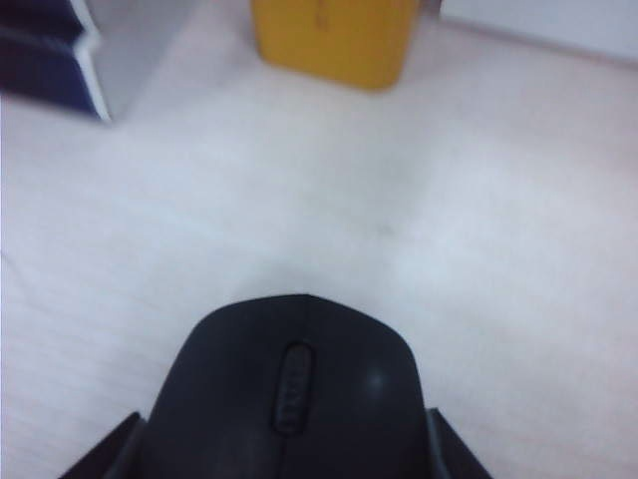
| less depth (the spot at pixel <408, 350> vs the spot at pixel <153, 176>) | The spot at pixel <408, 350>. |
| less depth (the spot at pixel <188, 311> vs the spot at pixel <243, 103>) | The spot at pixel <188, 311>. |
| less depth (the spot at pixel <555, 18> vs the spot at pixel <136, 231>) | The spot at pixel <136, 231>. |
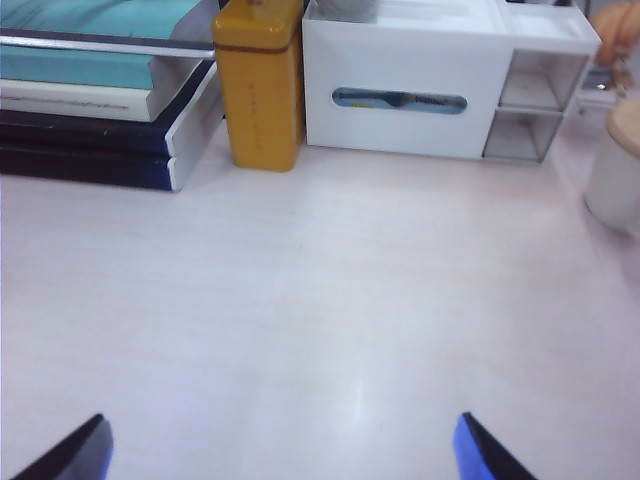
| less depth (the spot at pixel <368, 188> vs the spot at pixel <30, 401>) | The spot at pixel <30, 401>. |
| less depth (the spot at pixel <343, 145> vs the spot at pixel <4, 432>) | The spot at pixel <4, 432>. |
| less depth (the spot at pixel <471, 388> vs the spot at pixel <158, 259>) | The spot at pixel <471, 388>. |
